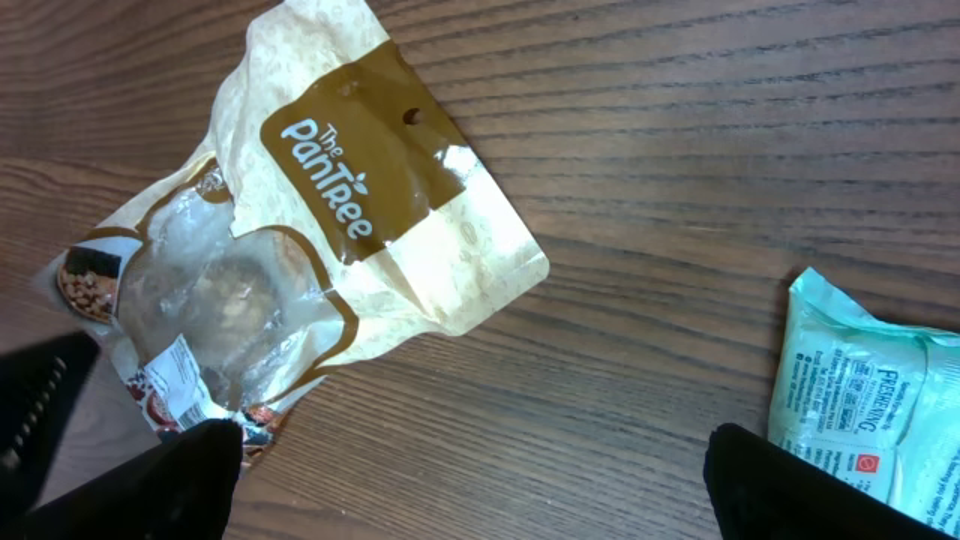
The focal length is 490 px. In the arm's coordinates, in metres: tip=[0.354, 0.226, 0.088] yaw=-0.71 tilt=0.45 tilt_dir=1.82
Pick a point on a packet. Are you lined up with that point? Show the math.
Packet: pixel (327, 240)
Going straight down, the gripper lands at: (571, 320)
Gap right in the image ≈ -0.094 m
Gap up in the image ≈ 0.028 m
Image right, in the arm's axes = (cos(yaw), sin(yaw)) = (cos(-0.71), sin(-0.71)) = (0.758, -0.652)
Image up, in the arm's axes = (-sin(yaw), cos(yaw)) = (0.652, 0.758)
Move = gap right · image right + gap up · image up = -0.094 · (0.758, -0.652) + 0.028 · (0.652, 0.758) = (-0.053, 0.083) m
Target = tip + move = (0.354, 0.226) + (-0.053, 0.083) = (0.301, 0.309) m
Length of the move = √((-0.053)² + 0.083²) = 0.098 m
Lined up (within 0.02 m)? 0.098 ≥ 0.02, so no
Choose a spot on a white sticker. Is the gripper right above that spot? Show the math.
White sticker: pixel (171, 369)
Going straight down, the gripper lands at: (571, 320)
Gap right in the image ≈ -0.190 m
Gap up in the image ≈ -0.041 m
Image right, in the arm's axes = (cos(yaw), sin(yaw)) = (cos(-0.71), sin(-0.71)) = (0.758, -0.652)
Image up, in the arm's axes = (-sin(yaw), cos(yaw)) = (0.652, 0.758)
Move = gap right · image right + gap up · image up = -0.190 · (0.758, -0.652) + (-0.041) · (0.652, 0.758) = (-0.171, 0.093) m
Target = tip + move = (0.354, 0.226) + (-0.171, 0.093) = (0.183, 0.319) m
Length of the move = √((-0.171)² + 0.093²) = 0.195 m
Lined up (within 0.02 m)? 0.195 ≥ 0.02, so no
